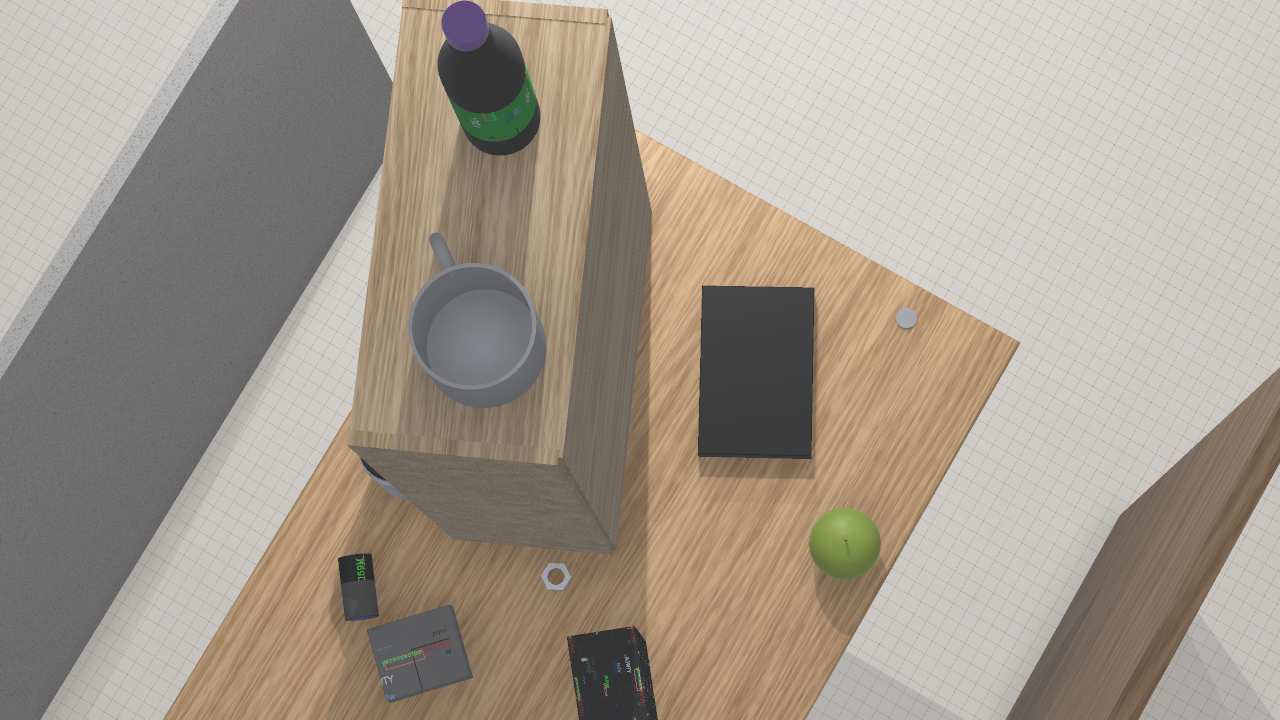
- What's the depth of the coin near (906, 317) in this frame in meters? Number only.
= 2.52
- What's the depth of the nut near (555, 567) in this frame in meters? Number only.
= 2.48
- What's the depth of the battery near (358, 587) in this frame in meters? Number only.
= 2.47
- What's the depth of the box near (419, 653) in this frame in meters? Number only.
= 2.46
- What's the depth of point (148, 247) in this frame in meters? Number only.
= 2.63
- What's the depth of point (440, 673) in this frame in meters? Number only.
= 2.45
- Camera-to-point (731, 424) range in meters? Number only.
= 2.49
- How far does the nut near (555, 567) sit from the box near (419, 653) in meters? Number only.
= 0.15
